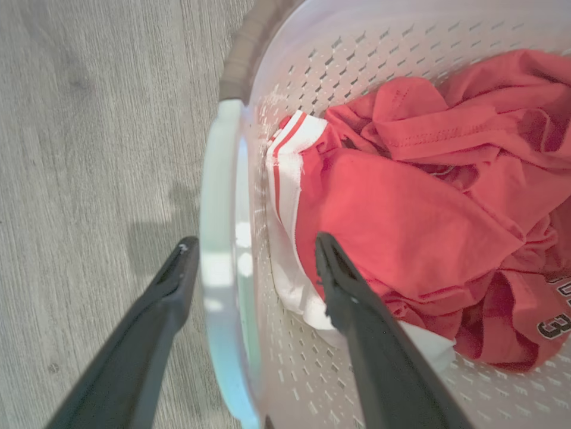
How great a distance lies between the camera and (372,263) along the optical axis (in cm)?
20.2

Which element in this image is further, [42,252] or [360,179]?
[42,252]

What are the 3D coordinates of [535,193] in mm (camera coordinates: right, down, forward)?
(168, -14, 200)

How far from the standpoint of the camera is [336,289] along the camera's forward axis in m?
0.082

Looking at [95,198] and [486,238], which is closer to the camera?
[486,238]

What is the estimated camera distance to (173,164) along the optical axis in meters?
0.252

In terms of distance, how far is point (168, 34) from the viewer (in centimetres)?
24.3

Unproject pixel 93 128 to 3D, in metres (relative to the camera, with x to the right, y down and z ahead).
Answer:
(-0.171, -0.077, 0.244)

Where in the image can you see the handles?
(216, 208)

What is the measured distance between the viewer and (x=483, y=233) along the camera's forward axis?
202mm

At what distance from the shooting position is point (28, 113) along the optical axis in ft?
0.783

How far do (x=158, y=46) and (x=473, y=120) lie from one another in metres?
0.251

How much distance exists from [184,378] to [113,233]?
0.147 meters

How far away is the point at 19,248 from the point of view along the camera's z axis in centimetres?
24.6

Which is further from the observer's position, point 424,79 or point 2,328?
point 2,328

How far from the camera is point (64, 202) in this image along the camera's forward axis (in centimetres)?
24.7

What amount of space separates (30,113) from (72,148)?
50 mm

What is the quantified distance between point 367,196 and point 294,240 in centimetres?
5.6
